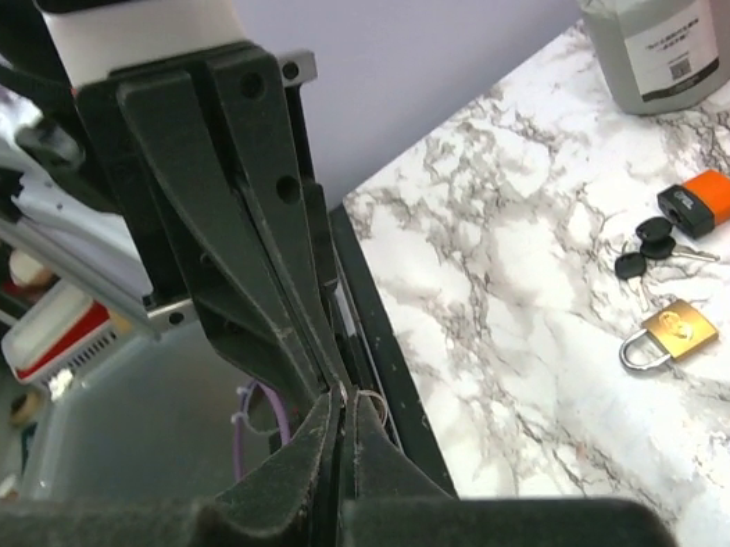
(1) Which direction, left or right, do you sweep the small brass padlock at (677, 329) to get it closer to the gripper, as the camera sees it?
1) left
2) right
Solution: 1) left
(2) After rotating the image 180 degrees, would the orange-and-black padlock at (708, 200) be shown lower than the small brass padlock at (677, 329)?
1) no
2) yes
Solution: 2) yes
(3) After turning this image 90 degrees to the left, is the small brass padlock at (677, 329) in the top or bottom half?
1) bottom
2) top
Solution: 2) top
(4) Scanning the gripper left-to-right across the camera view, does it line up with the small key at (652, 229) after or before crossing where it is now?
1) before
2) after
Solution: 2) after
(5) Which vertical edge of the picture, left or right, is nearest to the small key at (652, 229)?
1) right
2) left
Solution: 1) right
